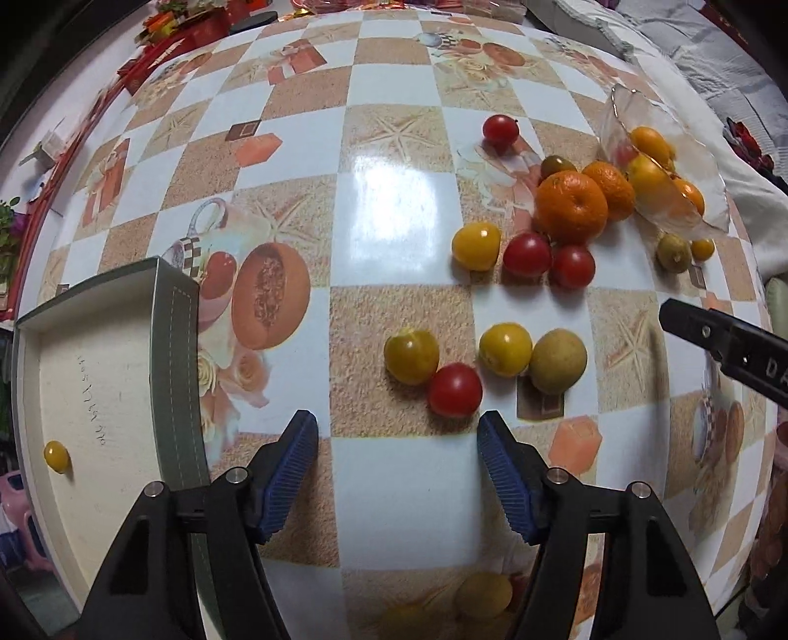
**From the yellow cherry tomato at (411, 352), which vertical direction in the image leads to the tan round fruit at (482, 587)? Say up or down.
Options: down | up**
down

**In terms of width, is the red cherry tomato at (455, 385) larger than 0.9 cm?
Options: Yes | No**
Yes

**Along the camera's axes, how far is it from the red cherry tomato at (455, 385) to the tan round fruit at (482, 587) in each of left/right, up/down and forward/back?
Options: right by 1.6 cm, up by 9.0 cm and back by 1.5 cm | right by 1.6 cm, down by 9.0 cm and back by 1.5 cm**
right by 1.6 cm, down by 9.0 cm and back by 1.5 cm

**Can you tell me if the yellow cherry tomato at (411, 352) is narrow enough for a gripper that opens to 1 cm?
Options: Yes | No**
No

